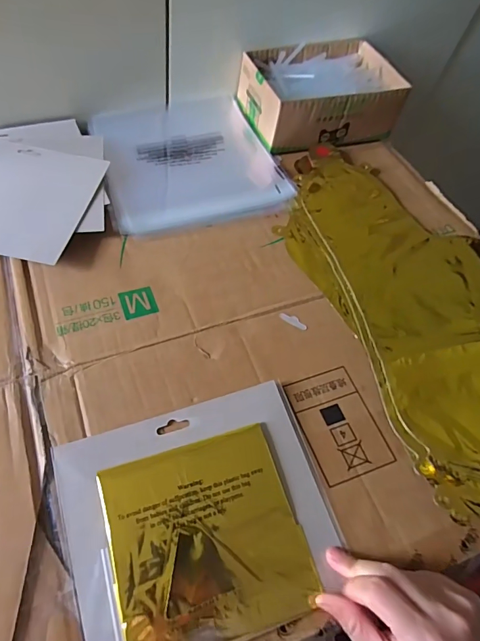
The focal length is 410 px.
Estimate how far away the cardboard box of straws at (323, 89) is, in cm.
54.7
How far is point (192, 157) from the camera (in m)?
0.514
